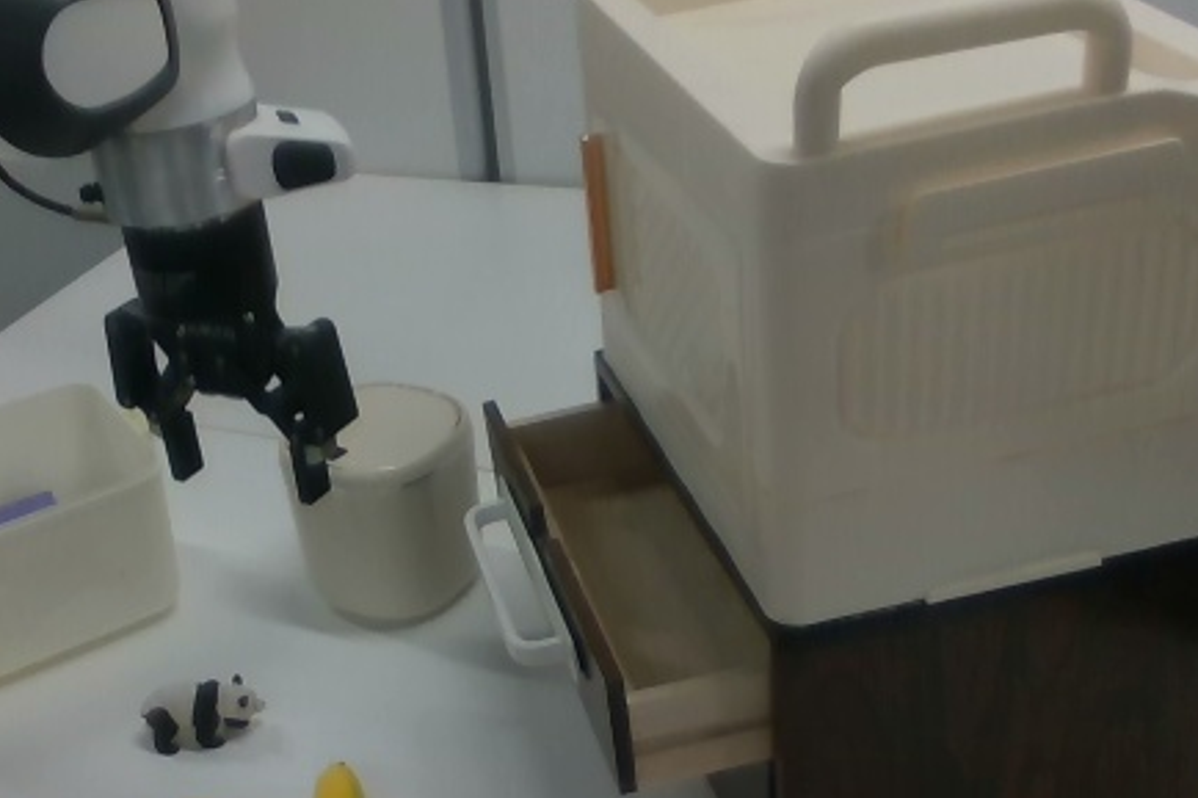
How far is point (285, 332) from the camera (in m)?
0.875
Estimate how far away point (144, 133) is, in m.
0.808
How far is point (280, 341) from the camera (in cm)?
88.0
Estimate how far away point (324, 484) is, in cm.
91.8
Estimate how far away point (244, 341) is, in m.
0.884
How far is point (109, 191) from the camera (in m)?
0.838
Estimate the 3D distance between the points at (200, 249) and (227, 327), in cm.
5.3
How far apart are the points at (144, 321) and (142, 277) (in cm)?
6.4
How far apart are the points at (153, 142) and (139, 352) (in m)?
0.161
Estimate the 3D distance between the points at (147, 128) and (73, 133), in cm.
7.4
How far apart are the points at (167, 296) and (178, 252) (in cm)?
2.6
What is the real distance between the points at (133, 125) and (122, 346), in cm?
15.0
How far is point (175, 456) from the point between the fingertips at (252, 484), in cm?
4.8
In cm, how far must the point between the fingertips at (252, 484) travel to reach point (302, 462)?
5.6
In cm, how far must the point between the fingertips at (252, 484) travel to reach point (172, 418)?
5.9
